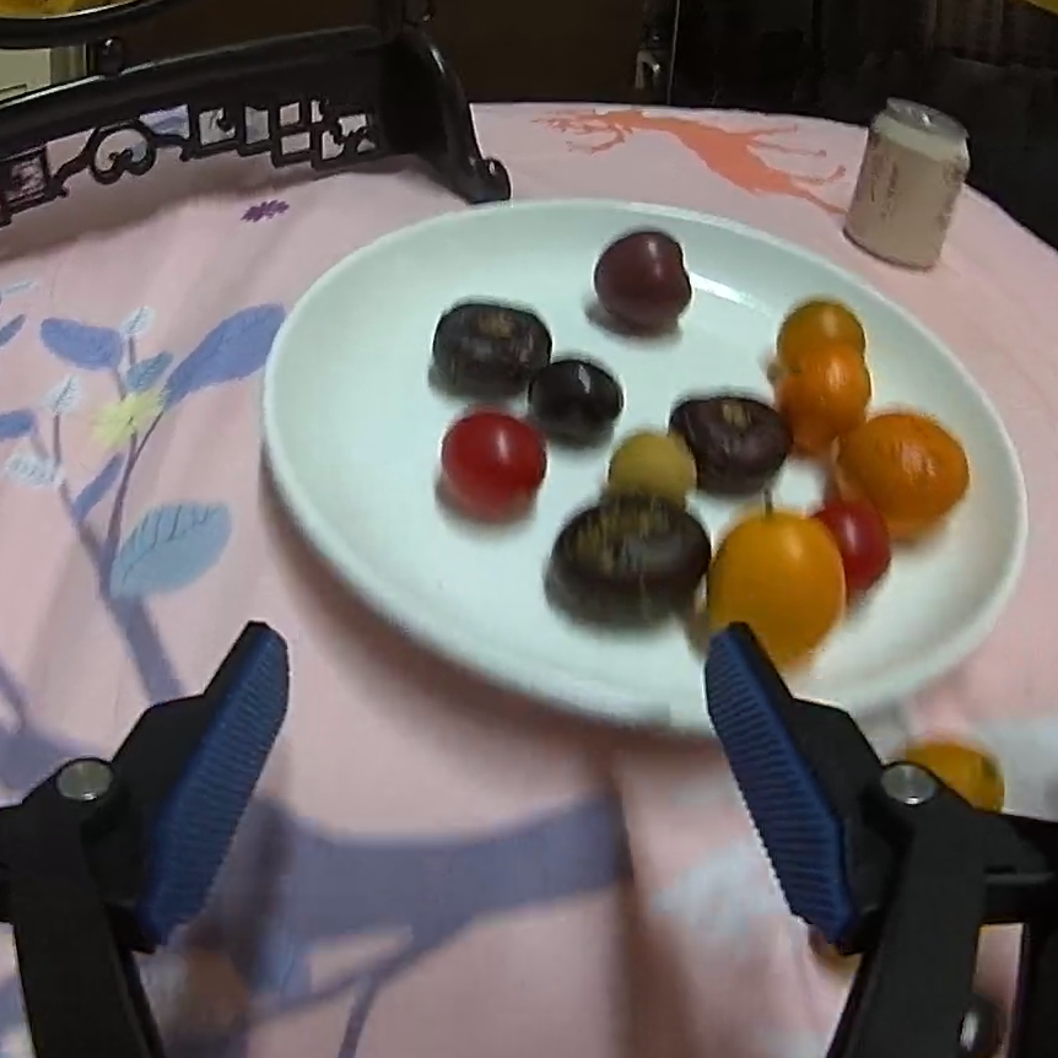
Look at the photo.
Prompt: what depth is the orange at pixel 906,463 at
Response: The range from the camera to the orange at pixel 906,463 is 20.8 centimeters.

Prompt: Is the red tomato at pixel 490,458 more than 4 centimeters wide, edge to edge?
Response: no

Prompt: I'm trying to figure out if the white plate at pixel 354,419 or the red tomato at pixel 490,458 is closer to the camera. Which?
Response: Of the red tomato at pixel 490,458 and the white plate at pixel 354,419, the one nearer the lens is the red tomato.

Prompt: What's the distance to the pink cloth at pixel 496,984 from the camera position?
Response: The pink cloth at pixel 496,984 sits 12.8 centimeters from the camera.

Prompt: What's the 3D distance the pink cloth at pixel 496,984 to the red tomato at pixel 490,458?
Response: Going straight from the pink cloth at pixel 496,984 to the red tomato at pixel 490,458 covers 13.5 centimeters.

